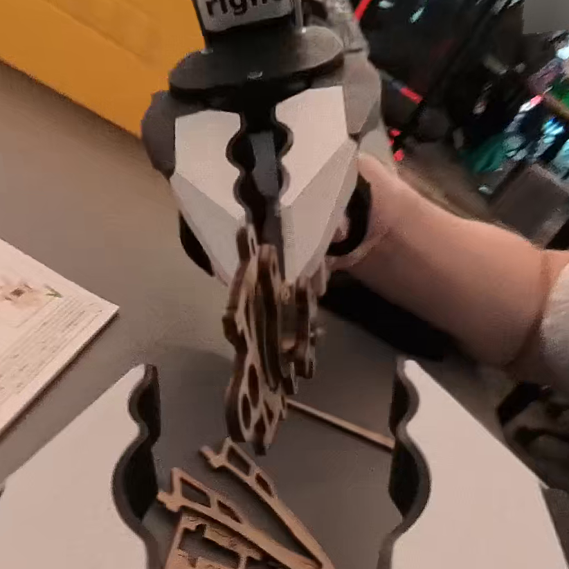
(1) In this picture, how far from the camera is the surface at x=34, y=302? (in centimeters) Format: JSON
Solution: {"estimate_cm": 25.4}
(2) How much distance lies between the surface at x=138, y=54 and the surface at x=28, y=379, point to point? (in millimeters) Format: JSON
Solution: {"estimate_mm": 267}
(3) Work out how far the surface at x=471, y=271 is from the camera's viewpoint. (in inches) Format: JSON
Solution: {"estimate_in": 15.7}
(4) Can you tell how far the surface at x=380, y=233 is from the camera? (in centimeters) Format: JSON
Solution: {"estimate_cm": 37.0}
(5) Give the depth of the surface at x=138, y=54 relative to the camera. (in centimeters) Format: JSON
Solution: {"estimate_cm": 41.3}
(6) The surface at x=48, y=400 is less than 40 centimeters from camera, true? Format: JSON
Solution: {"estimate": true}
